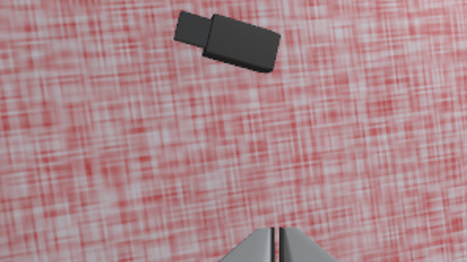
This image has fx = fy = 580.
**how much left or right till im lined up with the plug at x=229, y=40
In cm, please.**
2.4cm to the left

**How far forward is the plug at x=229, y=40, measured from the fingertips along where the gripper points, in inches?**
8.2in

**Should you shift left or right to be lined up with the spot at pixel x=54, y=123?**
left

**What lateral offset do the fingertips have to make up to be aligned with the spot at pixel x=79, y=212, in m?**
0.104m to the left

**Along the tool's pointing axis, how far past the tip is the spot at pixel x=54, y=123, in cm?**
17.7cm

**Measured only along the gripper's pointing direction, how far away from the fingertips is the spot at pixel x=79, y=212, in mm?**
158mm

